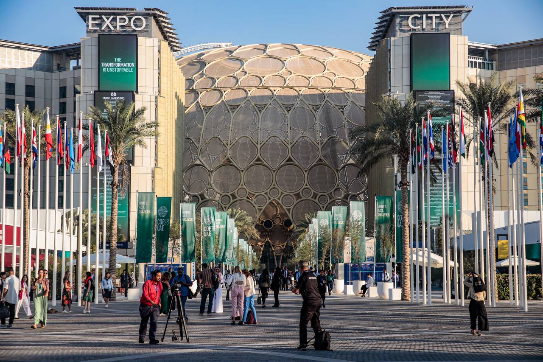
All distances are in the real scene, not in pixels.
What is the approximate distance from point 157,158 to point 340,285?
2985 cm

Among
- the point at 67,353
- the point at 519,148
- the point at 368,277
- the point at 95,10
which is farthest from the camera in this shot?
the point at 95,10

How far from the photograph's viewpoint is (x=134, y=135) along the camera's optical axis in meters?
41.0

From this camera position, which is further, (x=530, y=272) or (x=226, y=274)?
(x=530, y=272)

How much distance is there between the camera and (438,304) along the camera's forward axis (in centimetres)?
3095

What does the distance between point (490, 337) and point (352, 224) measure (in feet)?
124

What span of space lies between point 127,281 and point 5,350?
31.2m

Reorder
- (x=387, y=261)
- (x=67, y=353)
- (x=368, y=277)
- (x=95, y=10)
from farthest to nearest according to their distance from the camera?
(x=95, y=10)
(x=387, y=261)
(x=368, y=277)
(x=67, y=353)

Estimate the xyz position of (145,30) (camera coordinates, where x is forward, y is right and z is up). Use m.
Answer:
(75.50, -13.54, 16.16)

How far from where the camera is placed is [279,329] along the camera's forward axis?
18.2 meters

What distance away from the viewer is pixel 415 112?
3691 cm

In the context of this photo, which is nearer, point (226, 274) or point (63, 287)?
point (63, 287)

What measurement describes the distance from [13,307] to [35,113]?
26.1 metres

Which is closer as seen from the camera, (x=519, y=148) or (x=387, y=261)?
(x=519, y=148)

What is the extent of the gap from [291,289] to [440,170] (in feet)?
87.7

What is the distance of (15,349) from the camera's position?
42.8 feet

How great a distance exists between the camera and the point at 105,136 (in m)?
34.5

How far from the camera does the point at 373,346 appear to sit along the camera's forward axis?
1368cm

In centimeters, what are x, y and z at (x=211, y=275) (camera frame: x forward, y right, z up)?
(2325, -200, -311)

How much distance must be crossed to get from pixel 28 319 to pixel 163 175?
171 feet

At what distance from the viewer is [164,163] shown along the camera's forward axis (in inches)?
2958

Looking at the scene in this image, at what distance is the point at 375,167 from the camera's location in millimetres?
79250

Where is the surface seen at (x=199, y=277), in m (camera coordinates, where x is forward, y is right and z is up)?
(23.56, -2.42, -3.22)
